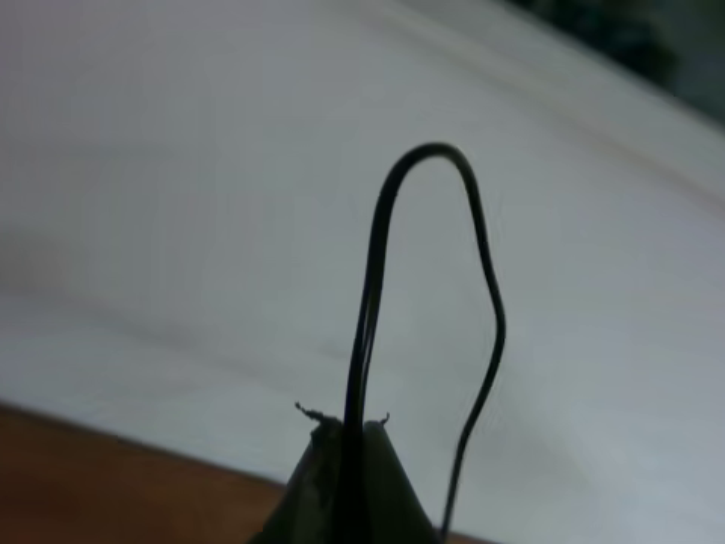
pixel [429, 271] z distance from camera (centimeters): 30.0
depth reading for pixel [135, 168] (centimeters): 25.6
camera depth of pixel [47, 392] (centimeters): 35.6
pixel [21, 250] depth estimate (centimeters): 28.4
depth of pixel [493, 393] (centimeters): 36.2
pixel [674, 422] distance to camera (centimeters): 38.0
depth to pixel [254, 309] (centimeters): 31.5
